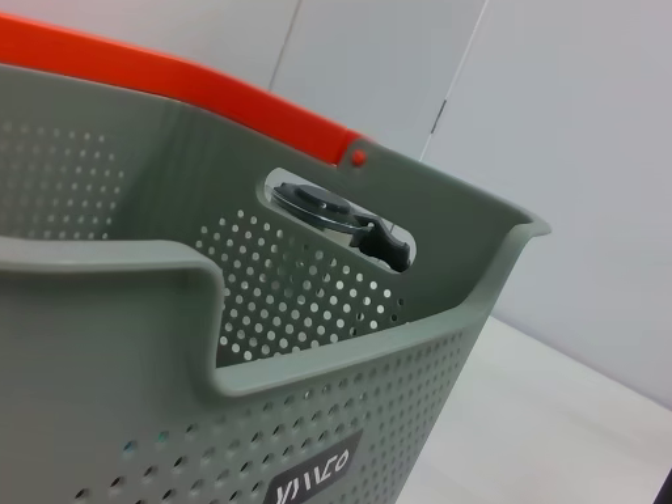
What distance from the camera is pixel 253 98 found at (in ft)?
1.606

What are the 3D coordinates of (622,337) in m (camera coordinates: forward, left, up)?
(0.887, -0.310, -0.093)

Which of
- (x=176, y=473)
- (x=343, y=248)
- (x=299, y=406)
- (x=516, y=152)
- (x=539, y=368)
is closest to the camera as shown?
(x=176, y=473)

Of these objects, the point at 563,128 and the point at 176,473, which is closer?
the point at 176,473

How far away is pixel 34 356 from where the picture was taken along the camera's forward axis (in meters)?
0.144

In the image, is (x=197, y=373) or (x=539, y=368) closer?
(x=197, y=373)

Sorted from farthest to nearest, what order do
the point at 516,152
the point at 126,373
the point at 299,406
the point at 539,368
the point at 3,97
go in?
1. the point at 516,152
2. the point at 539,368
3. the point at 3,97
4. the point at 299,406
5. the point at 126,373

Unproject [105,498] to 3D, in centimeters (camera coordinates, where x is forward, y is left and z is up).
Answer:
(18.2, 5.4, -5.7)

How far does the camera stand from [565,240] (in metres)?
0.913

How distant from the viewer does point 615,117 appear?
0.882 m

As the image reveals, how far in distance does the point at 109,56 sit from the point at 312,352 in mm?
279

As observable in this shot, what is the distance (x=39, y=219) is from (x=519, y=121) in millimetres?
630

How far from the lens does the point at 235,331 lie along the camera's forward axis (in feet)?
1.649

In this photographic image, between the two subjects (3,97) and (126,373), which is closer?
(126,373)

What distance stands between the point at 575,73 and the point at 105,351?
0.832 metres

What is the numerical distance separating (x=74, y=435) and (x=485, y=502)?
15.98 inches

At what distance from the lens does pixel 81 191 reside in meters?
0.462

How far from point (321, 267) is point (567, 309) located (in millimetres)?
519

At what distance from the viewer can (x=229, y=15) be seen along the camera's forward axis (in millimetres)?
576

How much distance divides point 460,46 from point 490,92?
2.49 inches

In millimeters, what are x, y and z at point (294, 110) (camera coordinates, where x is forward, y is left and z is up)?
(481, 25, 85)

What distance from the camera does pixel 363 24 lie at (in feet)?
2.410

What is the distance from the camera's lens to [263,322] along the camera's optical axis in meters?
0.494
